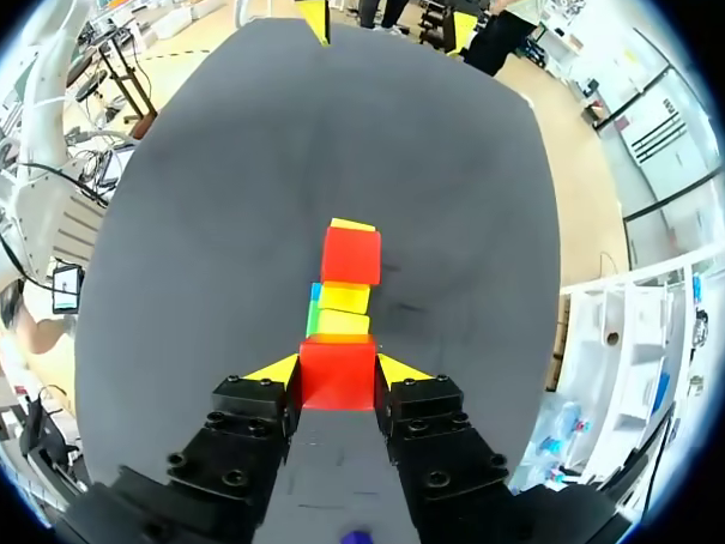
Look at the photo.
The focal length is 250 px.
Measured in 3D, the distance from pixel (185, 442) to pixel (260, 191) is 12.0 in.
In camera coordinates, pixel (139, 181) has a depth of 8.6 in.
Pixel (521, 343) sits 11.0 in from the camera.
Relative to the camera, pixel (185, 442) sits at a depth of 7.2 in.
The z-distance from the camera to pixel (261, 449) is 2.1 in.
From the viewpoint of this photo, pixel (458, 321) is 10.5 in away.
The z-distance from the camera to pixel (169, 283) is 8.4 in.
